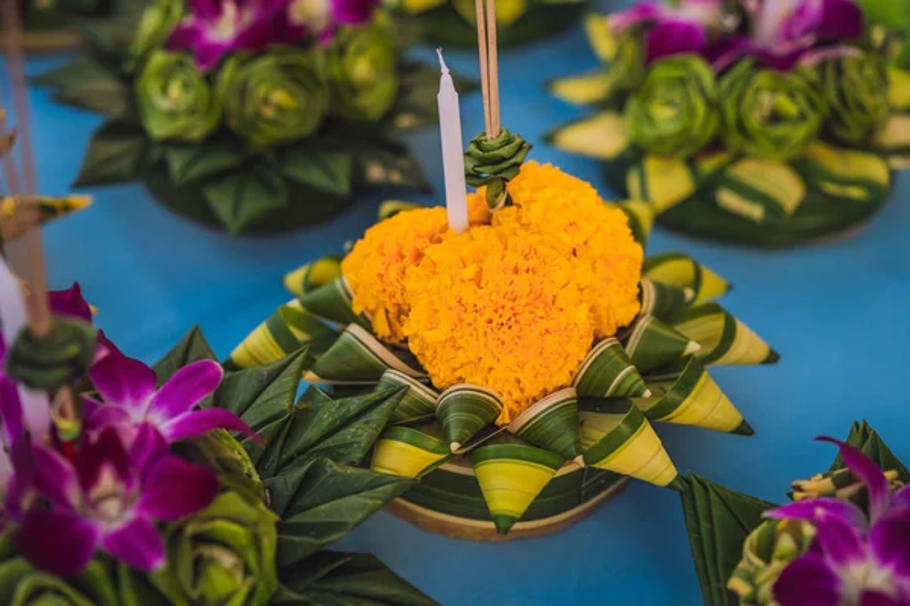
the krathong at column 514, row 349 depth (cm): 49.4
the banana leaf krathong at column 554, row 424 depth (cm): 49.1
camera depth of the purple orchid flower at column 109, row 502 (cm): 42.5
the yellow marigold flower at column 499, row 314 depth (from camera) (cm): 49.5
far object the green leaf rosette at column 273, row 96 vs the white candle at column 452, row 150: green leaf rosette
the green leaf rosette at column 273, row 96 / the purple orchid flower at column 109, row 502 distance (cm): 28.0
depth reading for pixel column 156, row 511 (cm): 42.2
